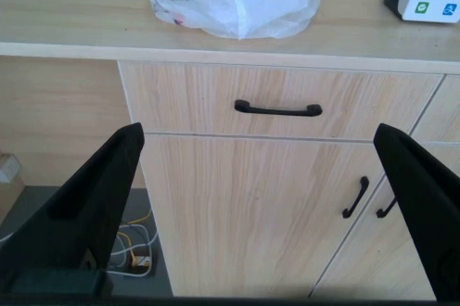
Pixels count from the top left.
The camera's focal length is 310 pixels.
The true length of the cupboard drawer near (182, 95), not its pixel size, is 18 in.
Measured from the camera, the cupboard drawer near (182, 95) is 18 in away.
